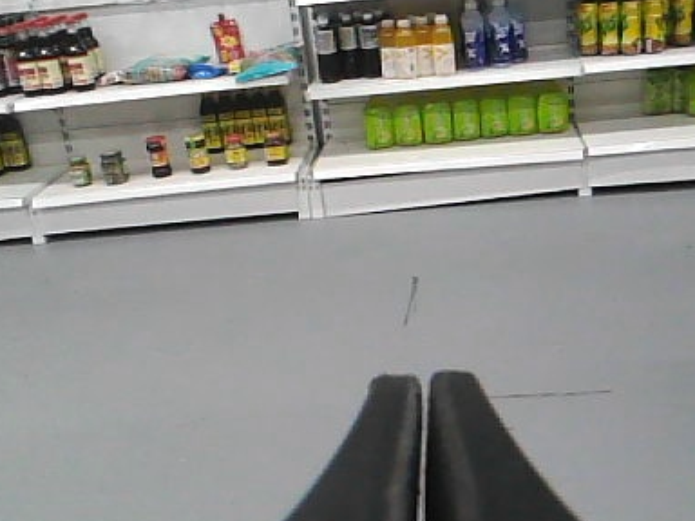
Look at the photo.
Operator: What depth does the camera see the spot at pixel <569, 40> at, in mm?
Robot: 3039 mm
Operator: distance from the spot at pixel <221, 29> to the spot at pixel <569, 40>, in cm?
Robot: 120.3 cm
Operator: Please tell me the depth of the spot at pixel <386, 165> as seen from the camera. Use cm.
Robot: 292.4 cm
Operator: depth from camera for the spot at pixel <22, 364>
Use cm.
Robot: 228.8 cm
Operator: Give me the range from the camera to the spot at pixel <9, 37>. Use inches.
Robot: 119.1 in
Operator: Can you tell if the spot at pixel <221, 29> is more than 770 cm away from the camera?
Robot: no
